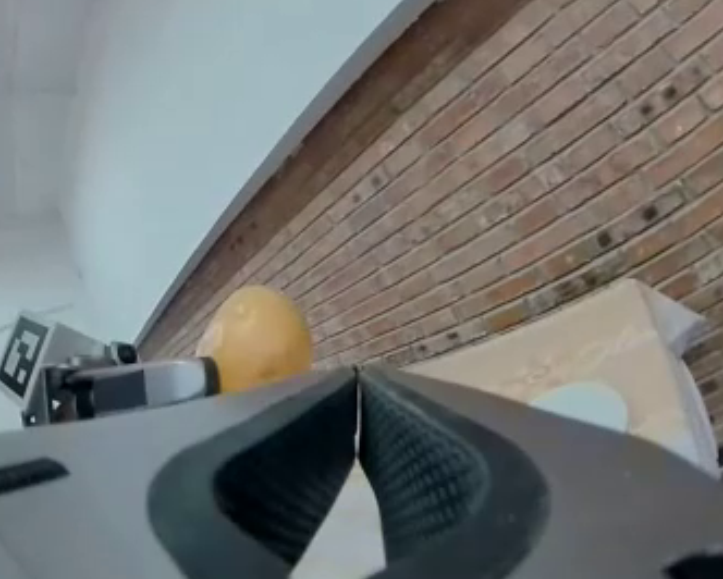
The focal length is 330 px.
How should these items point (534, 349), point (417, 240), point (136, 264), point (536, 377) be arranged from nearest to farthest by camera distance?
point (536, 377) → point (534, 349) → point (417, 240) → point (136, 264)

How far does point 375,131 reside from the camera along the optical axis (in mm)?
792

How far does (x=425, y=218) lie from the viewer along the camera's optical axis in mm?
822

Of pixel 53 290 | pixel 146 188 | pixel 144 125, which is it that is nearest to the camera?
pixel 144 125

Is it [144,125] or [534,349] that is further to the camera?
[144,125]

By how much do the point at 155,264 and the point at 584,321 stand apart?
1.76 meters

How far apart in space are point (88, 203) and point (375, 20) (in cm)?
252.5

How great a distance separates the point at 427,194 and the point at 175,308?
171.8cm

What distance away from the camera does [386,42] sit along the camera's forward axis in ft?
2.01

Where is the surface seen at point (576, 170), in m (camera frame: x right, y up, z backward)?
(0.457, 0.230, -0.590)

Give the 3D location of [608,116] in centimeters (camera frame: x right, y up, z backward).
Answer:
(50.9, 32.2, -50.9)

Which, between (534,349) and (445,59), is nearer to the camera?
(534,349)

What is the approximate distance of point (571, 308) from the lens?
0.57 m

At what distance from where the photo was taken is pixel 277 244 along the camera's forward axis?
117.0cm

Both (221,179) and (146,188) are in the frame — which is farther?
(146,188)

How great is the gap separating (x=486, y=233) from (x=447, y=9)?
54.6 centimetres

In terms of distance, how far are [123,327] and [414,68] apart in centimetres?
274.2

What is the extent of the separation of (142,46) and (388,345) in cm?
157.5

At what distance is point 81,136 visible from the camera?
170.9cm

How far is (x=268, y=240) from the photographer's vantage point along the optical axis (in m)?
1.19

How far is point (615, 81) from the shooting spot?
0.47m

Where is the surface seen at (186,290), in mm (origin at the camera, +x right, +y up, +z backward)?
(-968, -37, -1717)

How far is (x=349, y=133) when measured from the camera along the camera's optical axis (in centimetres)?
83.4
